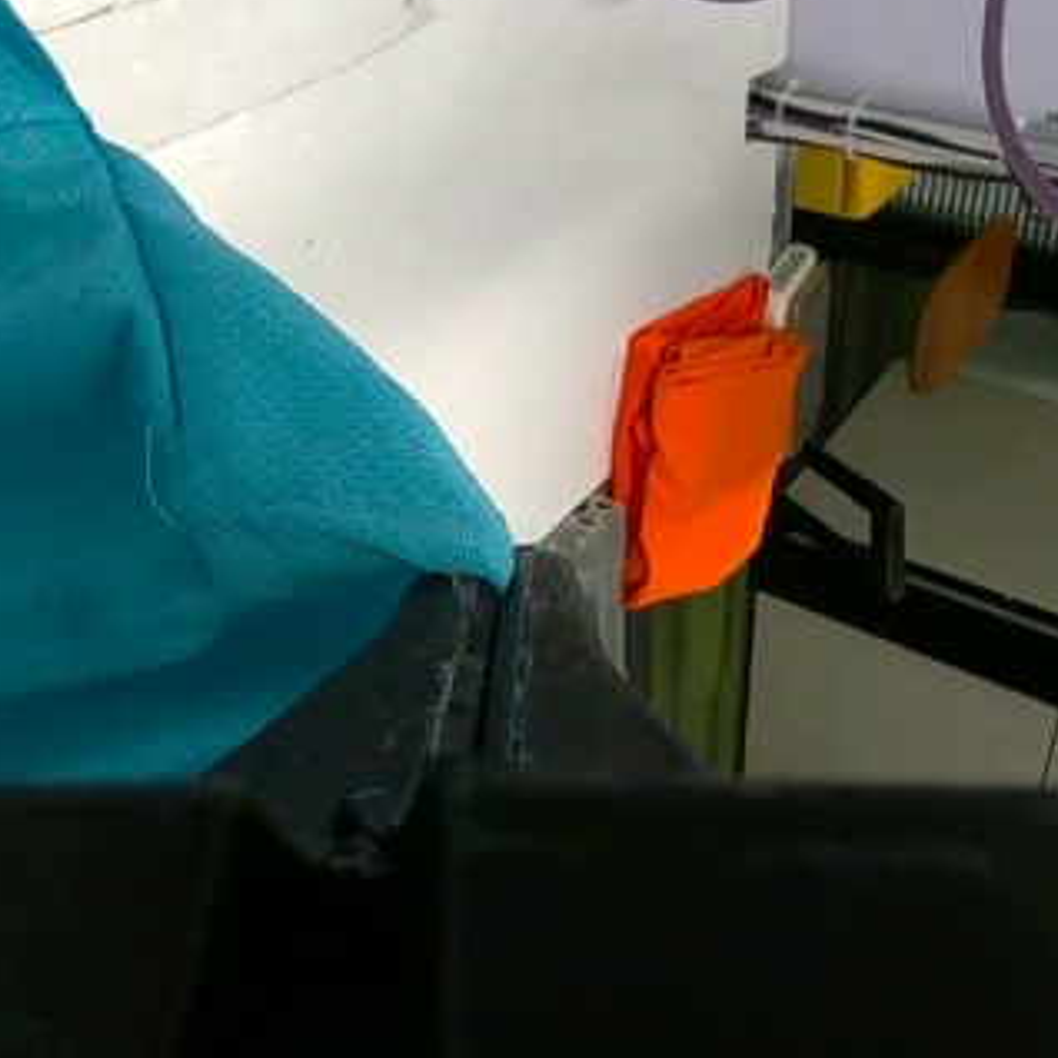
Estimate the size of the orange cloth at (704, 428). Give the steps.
Actual size ≈ 24.5 cm
Opposite edges: (675, 597), (730, 286)
Size in the image = √((730 - 675)² + (597 - 286)²) = 316 px
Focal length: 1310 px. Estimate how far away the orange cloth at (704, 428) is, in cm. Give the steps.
Distance from the camera = focal length × actual size / size in the image = 1310 × 24.5 / 316 = 101.6 cm
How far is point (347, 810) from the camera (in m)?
0.071
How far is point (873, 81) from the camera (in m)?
0.925
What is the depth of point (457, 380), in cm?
74.4
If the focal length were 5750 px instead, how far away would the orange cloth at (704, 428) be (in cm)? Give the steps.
Distance from the camera = focal length × actual size / size in the image = 5750 × 24.5 / 316 = 445.8 cm
